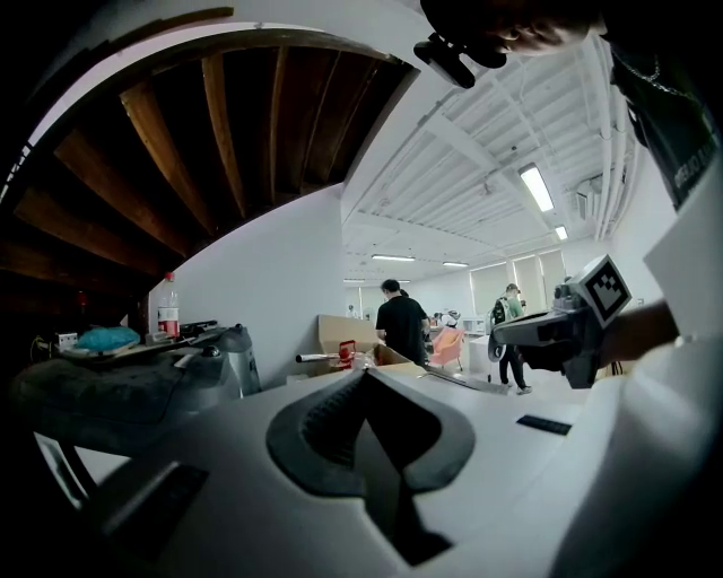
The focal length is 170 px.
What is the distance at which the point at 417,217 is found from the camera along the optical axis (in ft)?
8.789

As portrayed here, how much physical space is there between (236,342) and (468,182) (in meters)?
2.755

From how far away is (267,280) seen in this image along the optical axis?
1.292 metres

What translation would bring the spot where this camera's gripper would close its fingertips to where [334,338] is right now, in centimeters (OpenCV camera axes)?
(-24.9, 37.1, 129.2)

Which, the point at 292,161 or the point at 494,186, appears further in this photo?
the point at 494,186

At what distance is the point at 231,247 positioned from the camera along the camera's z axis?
3.767 ft

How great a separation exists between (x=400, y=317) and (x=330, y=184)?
1549 millimetres

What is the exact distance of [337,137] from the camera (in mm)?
984

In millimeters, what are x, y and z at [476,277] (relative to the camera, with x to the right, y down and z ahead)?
(3895, -386, 5255)

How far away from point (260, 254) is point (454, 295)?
571.5cm

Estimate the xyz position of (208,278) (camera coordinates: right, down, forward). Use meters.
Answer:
(-1.205, -0.078, 1.056)

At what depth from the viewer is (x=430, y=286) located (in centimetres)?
581.9

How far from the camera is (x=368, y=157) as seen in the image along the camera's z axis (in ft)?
3.888

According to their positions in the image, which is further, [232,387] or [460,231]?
[460,231]

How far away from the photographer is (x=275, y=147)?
0.800 meters

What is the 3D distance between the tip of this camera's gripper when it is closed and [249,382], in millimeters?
1048

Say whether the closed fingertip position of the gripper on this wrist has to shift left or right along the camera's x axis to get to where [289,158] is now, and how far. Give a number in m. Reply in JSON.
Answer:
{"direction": "left", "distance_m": 0.532}

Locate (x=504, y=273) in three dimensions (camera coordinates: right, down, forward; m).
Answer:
(4.556, -0.471, 4.577)

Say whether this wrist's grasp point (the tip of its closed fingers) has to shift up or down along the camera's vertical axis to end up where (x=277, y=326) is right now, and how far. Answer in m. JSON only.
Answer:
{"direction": "down", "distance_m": 0.267}

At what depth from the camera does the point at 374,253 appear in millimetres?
4251

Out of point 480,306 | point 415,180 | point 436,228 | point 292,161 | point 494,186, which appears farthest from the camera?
point 480,306

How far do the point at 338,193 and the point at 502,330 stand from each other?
1887 millimetres

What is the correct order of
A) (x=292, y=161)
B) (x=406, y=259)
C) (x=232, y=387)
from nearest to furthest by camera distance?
(x=232, y=387) < (x=292, y=161) < (x=406, y=259)

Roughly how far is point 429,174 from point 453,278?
4.546 m

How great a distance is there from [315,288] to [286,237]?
0.521 metres

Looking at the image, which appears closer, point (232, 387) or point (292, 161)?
point (232, 387)

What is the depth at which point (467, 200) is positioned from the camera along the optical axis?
213.8 centimetres
